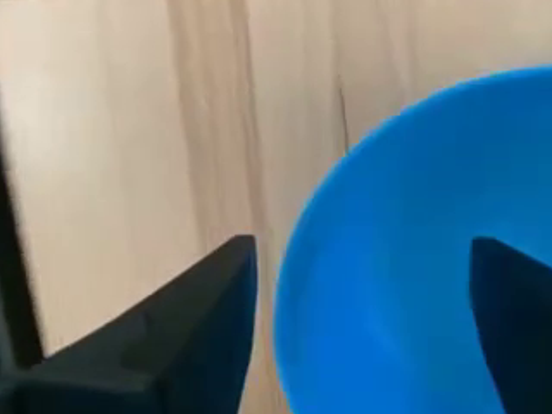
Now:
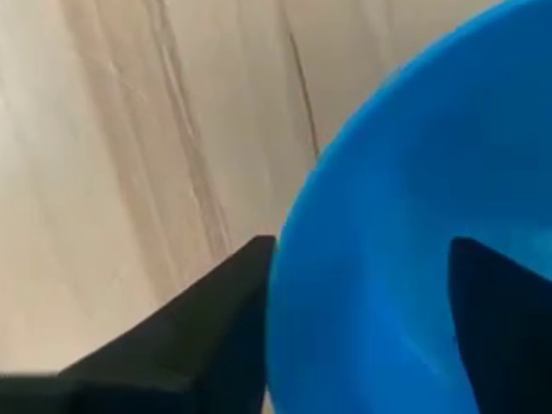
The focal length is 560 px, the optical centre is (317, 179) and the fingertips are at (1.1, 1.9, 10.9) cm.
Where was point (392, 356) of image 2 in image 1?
[373, 340]
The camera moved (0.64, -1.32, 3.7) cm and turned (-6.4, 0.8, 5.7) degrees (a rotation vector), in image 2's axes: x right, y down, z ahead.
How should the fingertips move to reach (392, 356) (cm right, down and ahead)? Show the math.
Match in image 1: (373, 340)
Lens distortion: small
Corrected for the turn = (373, 340) rotated by (6.4, -0.8, -5.7) degrees = (376, 268)
Disparity in y = 268 − 356 = -88 px
Pixels from centre = 268 − 179 = 89 px
Depth = (focal length × move down − pixels from centre × move ahead) ÷ disparity = (560 × (-1.32) − 89 × 3.7) ÷ (-88) = (-739.2 − 329.3) ÷ (-88) = -1068.5 ÷ (-88) = 12.1 cm
Right of the camera = (x − centre x) × depth ÷ focal length = (392 − 317) × 12.1 ÷ 560 = 1.6 cm
Down from the camera = (y − centre y) × depth ÷ focal length = (356 − 179) × 12.1 ÷ 560 = 3.8 cm
Offset = (right, down, depth) − fingertips = (1.6, 3.8, 12.1) − (1.1, 1.9, 10.9) = (0.5, 1.9, 1.2) cm
Is that point where the fingertips would close? no
